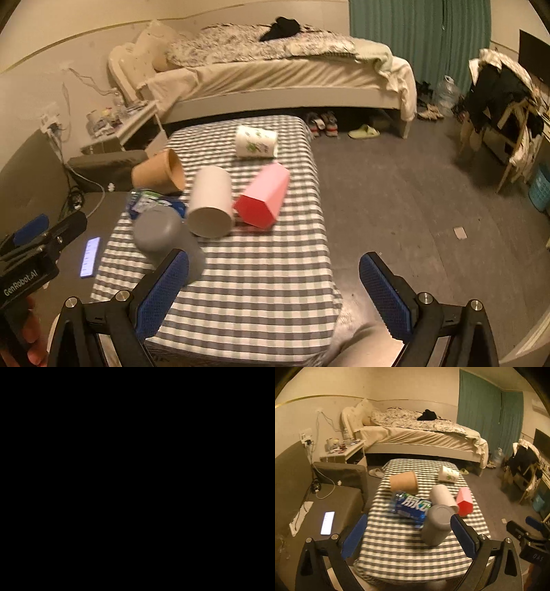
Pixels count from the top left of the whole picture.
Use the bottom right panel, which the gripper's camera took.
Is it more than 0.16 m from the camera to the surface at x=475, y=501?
Yep.

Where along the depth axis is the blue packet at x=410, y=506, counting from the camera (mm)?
272 mm.

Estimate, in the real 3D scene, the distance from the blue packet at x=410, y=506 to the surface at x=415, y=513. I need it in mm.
20 mm.

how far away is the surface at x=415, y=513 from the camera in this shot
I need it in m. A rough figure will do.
0.27 m.

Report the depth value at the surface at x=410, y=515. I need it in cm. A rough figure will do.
28 cm.

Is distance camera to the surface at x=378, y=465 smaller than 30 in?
Nope.

